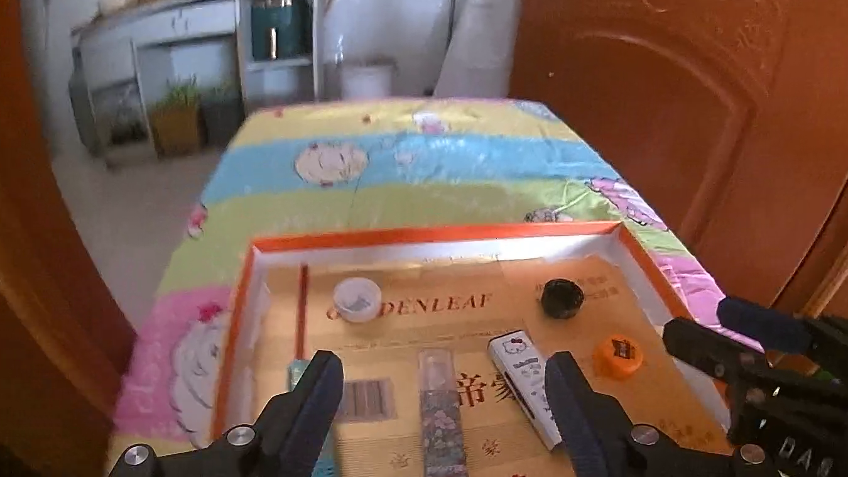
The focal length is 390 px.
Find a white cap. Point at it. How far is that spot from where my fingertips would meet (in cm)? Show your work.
Where the fingertips would meet: pixel (446, 357), depth: about 13.1 cm
White cap: pixel (358, 300), depth: about 24.7 cm
Ahead = object depth - fingertip depth = 24.7 - 13.1 = 11.6 cm
Right of the fingertips: about -5.8 cm
Down from the fingertips: about -0.6 cm
Total distance = sqrt(ahead^2 + right^2 + down^2) = sqrt(11.6^2 + (-5.8)^2 + (-0.6)^2) = 13.0 cm
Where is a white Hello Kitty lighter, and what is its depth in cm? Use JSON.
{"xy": [526, 384], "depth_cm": 20.5}
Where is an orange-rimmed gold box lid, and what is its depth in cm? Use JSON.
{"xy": [428, 235], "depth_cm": 28.1}
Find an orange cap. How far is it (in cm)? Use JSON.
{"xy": [618, 357], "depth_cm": 22.6}
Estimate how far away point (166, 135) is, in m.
1.356
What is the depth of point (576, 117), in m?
0.815
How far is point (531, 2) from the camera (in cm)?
81.5
